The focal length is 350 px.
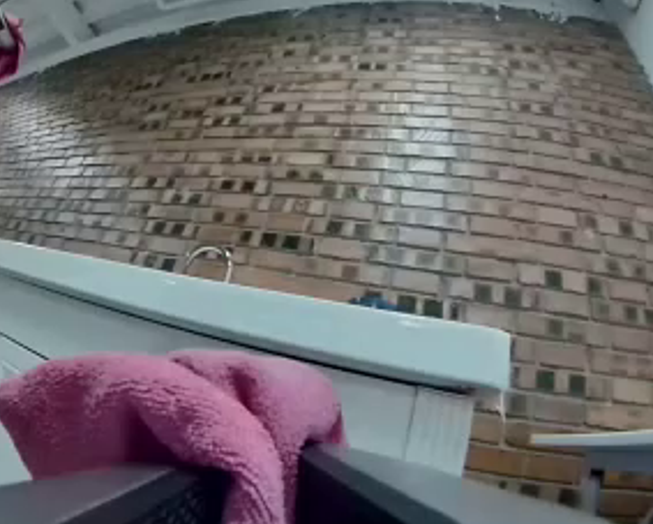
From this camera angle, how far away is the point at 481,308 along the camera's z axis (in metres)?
0.777

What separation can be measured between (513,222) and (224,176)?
2.848 ft

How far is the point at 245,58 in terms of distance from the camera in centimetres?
144.4

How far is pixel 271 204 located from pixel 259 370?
0.944 m

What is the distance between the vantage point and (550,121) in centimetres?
99.5

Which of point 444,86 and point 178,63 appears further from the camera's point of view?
point 178,63

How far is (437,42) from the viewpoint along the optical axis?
126.0 centimetres

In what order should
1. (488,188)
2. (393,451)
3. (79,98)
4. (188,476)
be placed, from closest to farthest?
(188,476)
(393,451)
(488,188)
(79,98)

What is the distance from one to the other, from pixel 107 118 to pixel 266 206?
1.175 m

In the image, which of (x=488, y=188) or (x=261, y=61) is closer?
(x=488, y=188)

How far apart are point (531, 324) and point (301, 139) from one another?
0.852m

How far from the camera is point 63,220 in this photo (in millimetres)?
1185

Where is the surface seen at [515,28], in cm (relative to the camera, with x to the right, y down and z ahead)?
(81.2, -95.0, 124.7)

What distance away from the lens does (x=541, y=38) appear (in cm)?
119.8

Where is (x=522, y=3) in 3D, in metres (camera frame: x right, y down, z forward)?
(0.941, -1.168, 1.333)

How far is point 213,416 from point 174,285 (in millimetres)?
271

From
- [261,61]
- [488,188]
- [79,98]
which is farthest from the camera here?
[79,98]

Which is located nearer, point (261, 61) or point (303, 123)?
point (303, 123)

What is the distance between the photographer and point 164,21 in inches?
74.74

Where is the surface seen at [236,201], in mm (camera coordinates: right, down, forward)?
(-276, -189, 1046)

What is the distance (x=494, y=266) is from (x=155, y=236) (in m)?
0.992

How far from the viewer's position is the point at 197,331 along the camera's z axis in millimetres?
338

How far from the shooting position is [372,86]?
3.898 ft
